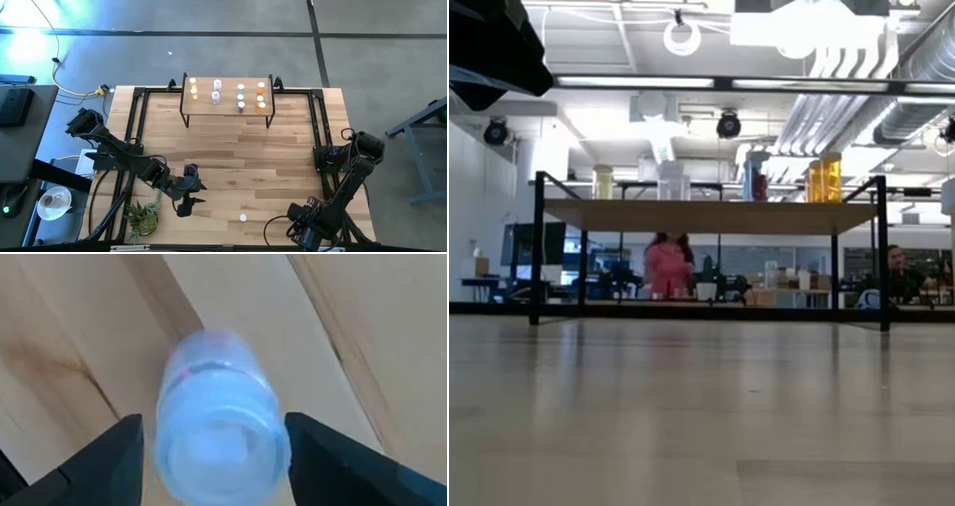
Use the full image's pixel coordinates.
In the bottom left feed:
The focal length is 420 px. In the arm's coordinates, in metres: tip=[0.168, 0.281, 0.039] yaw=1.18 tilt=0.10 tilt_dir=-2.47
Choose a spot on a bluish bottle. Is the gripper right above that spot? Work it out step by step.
Bluish bottle: pixel (220, 447)
Where the gripper would land: (221, 429)
Offset right in the picture: about 0.000 m
Offset up in the picture: about 0.006 m, after correcting for the viewing angle (in raw pixels, the point is below the landing spot)
Picture right, in the arm's axes = (cos(yaw), sin(yaw)) = (cos(1.18), sin(1.18)) = (0.381, 0.925)
Picture up, in the arm's axes = (-sin(yaw), cos(yaw)) = (-0.925, 0.381)
Move = offset right * picture right + offset up * picture up = 0.000 * (0.381, 0.925) + 0.006 * (-0.925, 0.381) = (-0.006, 0.002) m
Target = tip + move = (0.168, 0.281) + (-0.006, 0.002) = (0.162, 0.283) m
Length of the move = sqrt((-0.006)^2 + 0.002^2) = 0.006 m
Lined up (within 0.02 m)? 0.006 < 0.02, so yes
